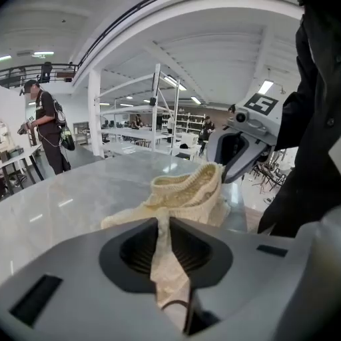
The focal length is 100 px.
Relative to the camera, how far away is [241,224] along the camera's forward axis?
9.06 inches

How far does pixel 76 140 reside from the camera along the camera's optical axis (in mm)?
3900

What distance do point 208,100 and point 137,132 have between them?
5336 millimetres

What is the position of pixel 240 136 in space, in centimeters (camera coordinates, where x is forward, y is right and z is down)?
(15.5, 12.4, -5.9)

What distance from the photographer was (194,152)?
6.249 feet

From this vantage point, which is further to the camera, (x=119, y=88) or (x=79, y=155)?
(x=79, y=155)

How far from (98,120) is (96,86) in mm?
877

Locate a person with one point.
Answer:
(46, 127)

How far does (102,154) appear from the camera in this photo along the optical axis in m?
2.490

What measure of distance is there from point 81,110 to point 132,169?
6.237 metres

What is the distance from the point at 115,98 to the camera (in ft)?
6.697

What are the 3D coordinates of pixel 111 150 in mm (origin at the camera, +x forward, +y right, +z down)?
(1958, -1282, -447)

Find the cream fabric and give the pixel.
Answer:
(179,197)

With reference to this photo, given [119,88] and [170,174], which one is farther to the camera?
[119,88]

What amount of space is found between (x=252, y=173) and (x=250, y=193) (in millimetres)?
1554

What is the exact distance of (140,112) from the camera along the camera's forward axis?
6.251ft

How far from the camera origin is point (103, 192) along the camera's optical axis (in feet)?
0.906

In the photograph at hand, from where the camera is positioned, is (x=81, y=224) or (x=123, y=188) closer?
(x=81, y=224)

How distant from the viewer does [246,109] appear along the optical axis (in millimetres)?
145
